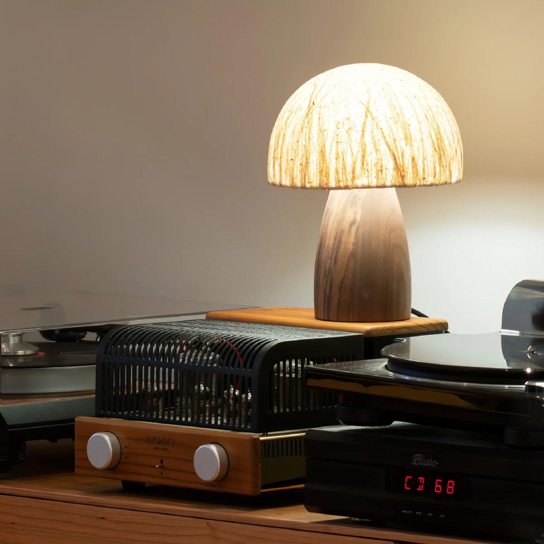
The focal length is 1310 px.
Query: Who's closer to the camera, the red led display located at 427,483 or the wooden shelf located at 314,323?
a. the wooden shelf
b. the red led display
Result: b
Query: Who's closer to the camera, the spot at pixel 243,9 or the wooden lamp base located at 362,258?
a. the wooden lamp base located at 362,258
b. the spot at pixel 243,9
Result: a
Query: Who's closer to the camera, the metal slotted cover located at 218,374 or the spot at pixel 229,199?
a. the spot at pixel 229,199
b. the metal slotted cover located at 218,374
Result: b
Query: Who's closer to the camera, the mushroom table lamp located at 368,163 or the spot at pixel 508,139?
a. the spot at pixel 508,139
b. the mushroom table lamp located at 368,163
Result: b
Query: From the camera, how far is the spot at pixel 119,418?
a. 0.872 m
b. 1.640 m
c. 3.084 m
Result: b
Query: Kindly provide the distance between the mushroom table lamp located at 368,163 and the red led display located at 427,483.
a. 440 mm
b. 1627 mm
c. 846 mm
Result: a
